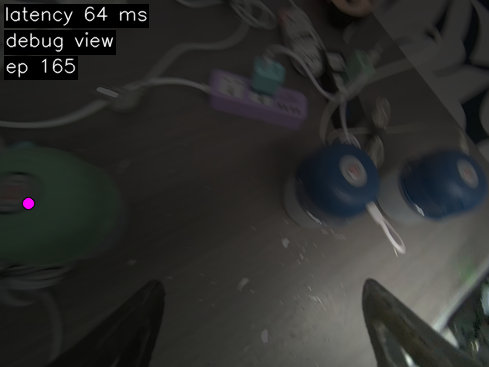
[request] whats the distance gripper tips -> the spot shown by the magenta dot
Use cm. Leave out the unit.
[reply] 17.1
